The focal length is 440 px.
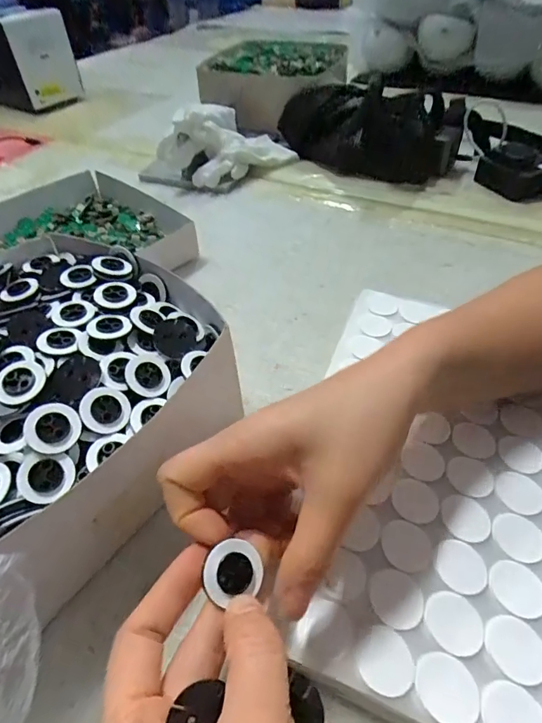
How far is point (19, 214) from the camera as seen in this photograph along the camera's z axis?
51.6cm

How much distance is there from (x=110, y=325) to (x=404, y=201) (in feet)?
1.434

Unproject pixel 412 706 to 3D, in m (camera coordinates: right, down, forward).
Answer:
(0.063, 0.153, 0.196)

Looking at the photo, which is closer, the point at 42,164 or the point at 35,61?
the point at 42,164

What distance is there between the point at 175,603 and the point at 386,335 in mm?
253

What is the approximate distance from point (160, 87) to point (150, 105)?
1.017 feet

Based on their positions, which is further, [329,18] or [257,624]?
[329,18]

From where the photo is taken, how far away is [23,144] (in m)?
0.722

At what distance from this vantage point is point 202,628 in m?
0.181

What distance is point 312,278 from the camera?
466 millimetres

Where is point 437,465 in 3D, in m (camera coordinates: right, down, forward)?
(0.106, 0.066, 0.280)

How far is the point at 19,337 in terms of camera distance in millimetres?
266

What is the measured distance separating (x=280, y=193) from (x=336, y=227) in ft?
0.333

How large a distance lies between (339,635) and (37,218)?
534 mm

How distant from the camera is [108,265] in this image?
0.314 metres

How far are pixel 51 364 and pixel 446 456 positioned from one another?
0.828 ft

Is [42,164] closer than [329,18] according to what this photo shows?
Yes

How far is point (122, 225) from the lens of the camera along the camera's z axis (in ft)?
1.680

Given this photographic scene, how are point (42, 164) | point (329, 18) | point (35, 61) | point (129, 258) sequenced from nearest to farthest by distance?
point (129, 258) → point (42, 164) → point (35, 61) → point (329, 18)

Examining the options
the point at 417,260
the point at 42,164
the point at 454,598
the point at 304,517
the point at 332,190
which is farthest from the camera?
the point at 42,164

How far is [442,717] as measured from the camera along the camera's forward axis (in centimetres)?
19.3

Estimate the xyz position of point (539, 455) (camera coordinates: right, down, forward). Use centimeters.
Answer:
(17.2, 6.1, 28.3)

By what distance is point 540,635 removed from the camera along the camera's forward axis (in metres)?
0.215
